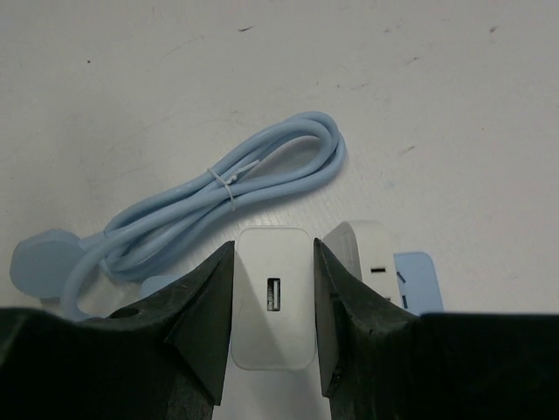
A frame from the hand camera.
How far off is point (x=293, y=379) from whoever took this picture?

Approximately 20.5 cm.

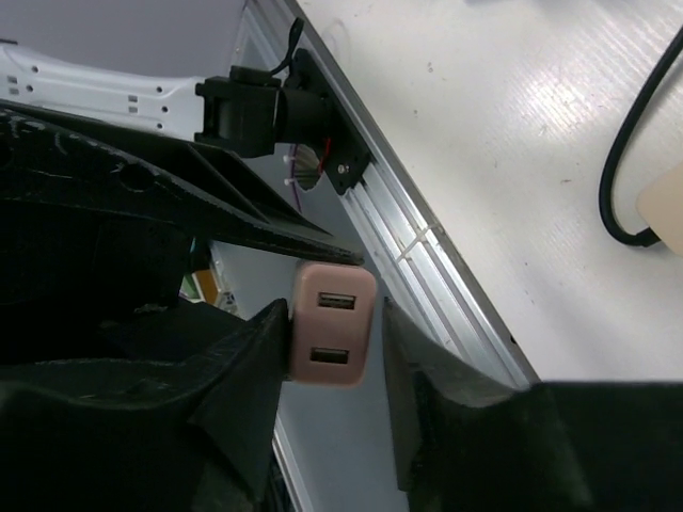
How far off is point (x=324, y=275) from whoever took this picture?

Approximately 13.8 cm.

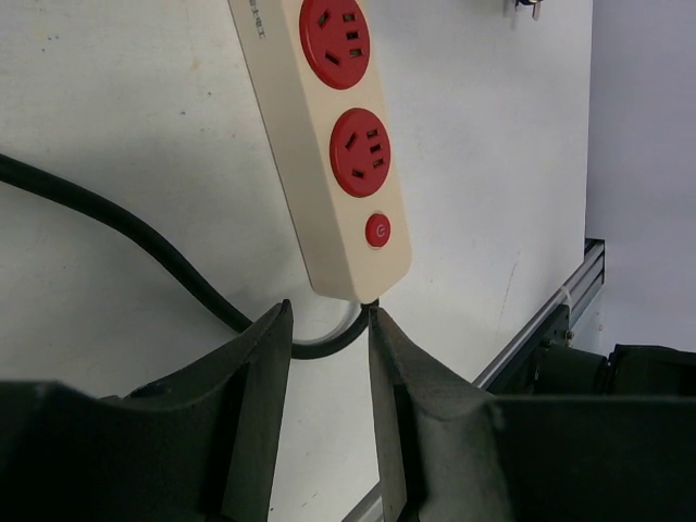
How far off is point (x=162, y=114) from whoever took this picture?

Approximately 14.7 cm.

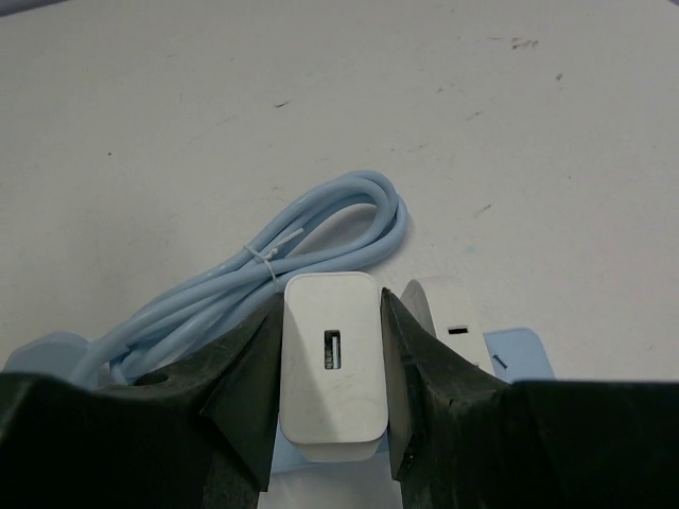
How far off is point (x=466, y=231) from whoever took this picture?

Approximately 25.1 cm.

